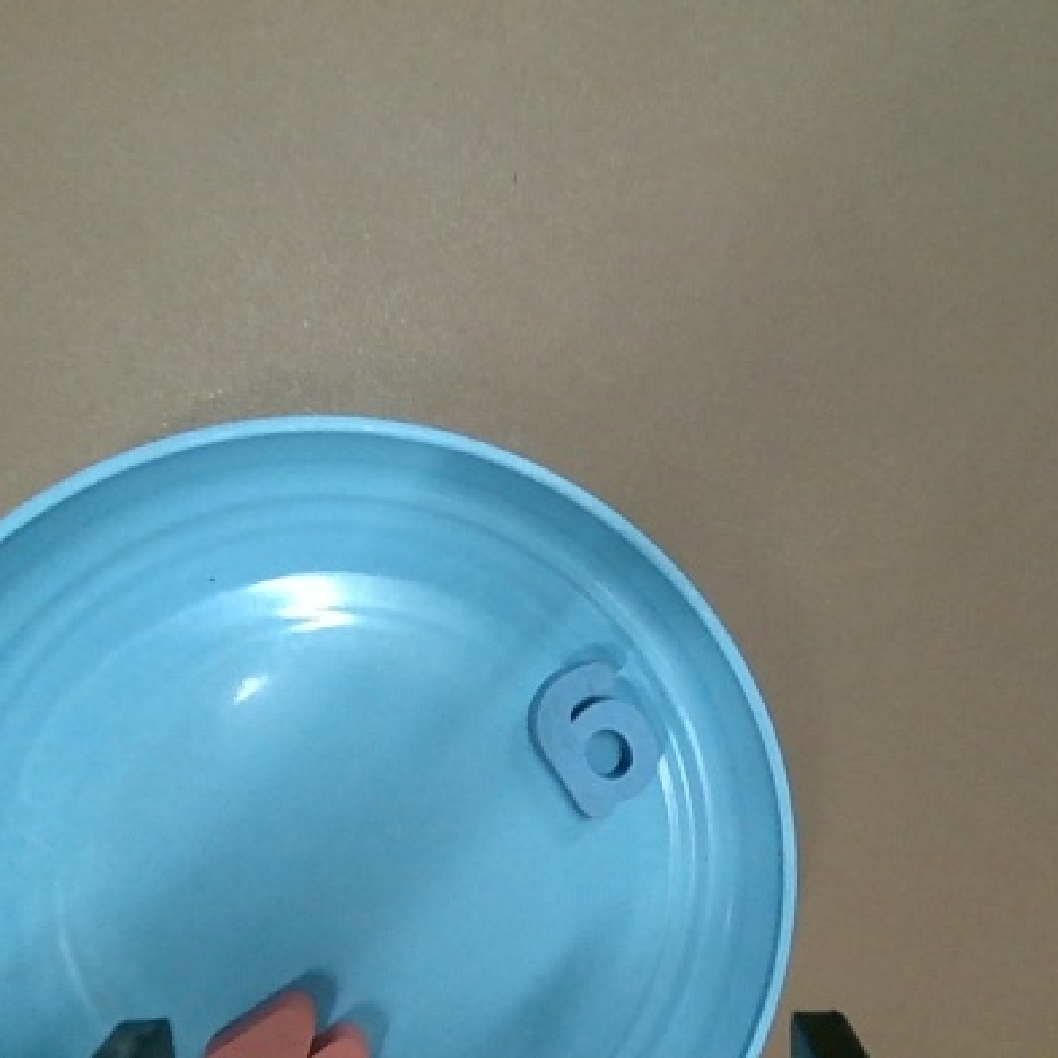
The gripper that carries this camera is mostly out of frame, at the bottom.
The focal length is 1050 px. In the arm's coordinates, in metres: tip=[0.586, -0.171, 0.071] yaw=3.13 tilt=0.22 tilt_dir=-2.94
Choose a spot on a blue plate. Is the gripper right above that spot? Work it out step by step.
Blue plate: pixel (200, 747)
Spot straight below the gripper: (435, 891)
Gap right in the image ~ -0.049 m
Gap up in the image ~ 0.035 m
Image right, in the arm's axes = (cos(yaw), sin(yaw)) = (cos(3.13), sin(3.13)) = (-1.000, 0.012)
Image up, in the arm's axes = (-sin(yaw), cos(yaw)) = (-0.012, -1.000)
Move = gap right * image right + gap up * image up = -0.049 * (-1.000, 0.012) + 0.035 * (-0.012, -1.000) = (0.049, -0.036) m
Goal = tip + move = (0.586, -0.171) + (0.049, -0.036) = (0.635, -0.207) m
Distance to move = sqrt(0.049**2 + (-0.036)**2) = 0.061 m
Lined up (within 0.02 m)? 0.061 >= 0.02, so no
